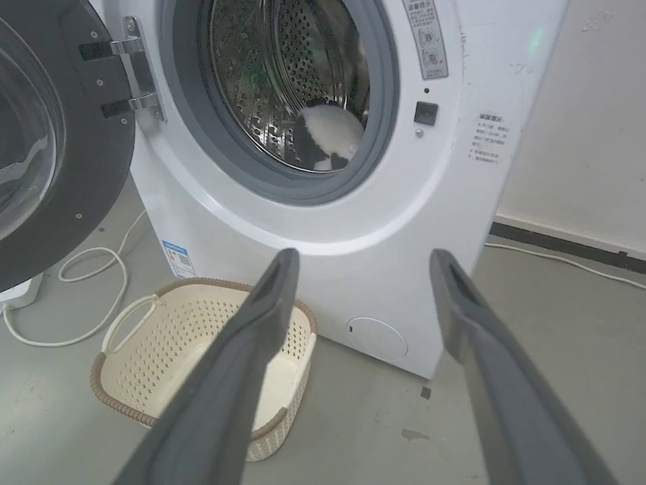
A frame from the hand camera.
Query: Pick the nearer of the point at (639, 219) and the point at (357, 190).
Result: The point at (357, 190)
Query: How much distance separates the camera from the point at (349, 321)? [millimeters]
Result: 604 millimeters
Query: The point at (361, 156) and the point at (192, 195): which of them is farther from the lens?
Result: The point at (192, 195)
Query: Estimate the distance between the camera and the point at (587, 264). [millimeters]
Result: 833 millimeters
